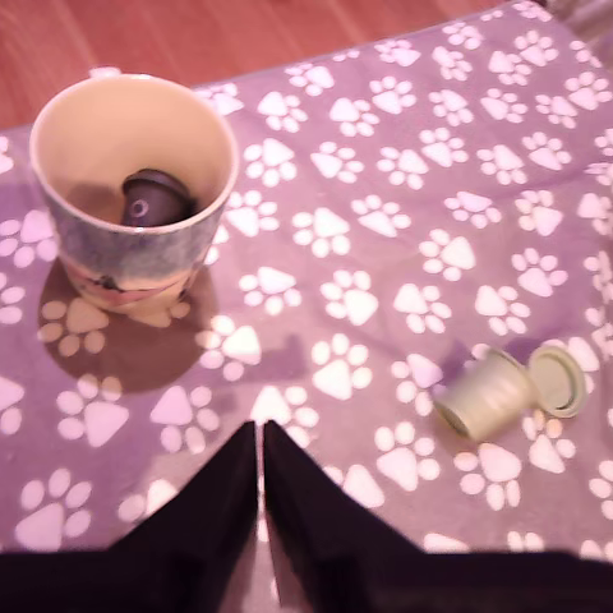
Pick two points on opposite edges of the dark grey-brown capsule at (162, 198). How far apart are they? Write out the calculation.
Actual span ≈ 3.4 cm
Edge pixels: (124, 198), (193, 198)
Span in pixels = 193 - 124 = 69 px
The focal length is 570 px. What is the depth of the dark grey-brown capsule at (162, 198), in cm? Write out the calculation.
Depth = focal length · actual span / span in pixels = 570 · 3.4 / 69 = 28.1 cm
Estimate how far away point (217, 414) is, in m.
0.27
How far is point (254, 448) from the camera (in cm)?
11.3
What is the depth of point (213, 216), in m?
0.23
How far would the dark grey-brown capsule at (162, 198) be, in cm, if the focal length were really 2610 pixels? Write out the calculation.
Depth = focal length · actual span / span in pixels = 2610 · 3.4 / 69 = 128.6 cm
